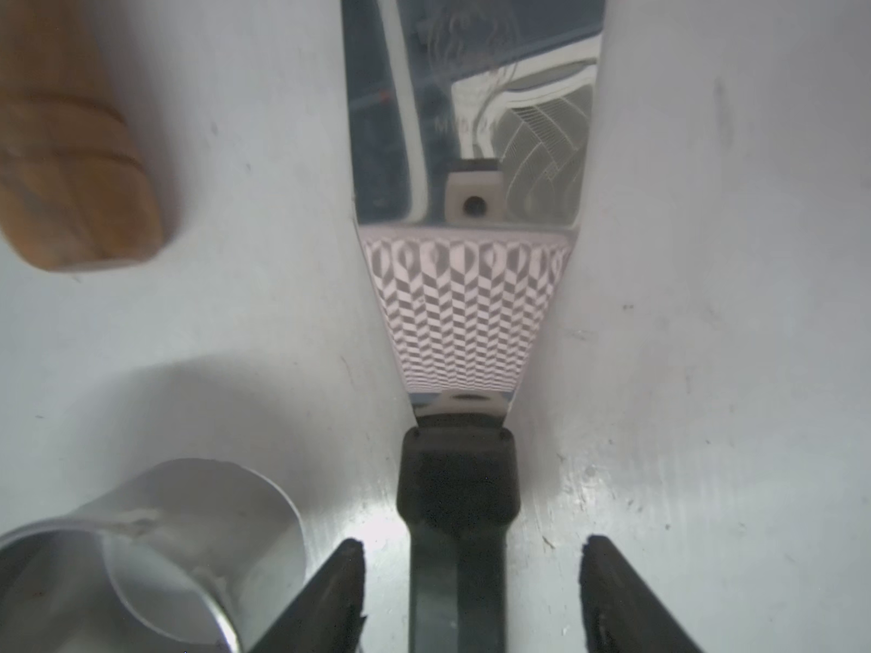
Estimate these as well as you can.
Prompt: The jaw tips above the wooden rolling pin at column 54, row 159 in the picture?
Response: no

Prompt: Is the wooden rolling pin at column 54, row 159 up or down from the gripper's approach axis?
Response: up

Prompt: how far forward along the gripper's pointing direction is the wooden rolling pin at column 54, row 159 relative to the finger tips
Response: ~2.1 centimetres

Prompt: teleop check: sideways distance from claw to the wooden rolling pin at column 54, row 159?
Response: left 8.5 centimetres

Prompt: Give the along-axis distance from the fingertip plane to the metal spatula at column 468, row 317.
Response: ~2.0 centimetres

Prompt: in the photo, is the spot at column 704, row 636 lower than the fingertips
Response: yes

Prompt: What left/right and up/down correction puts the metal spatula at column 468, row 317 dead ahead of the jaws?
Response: right 0.2 centimetres, up 5.2 centimetres

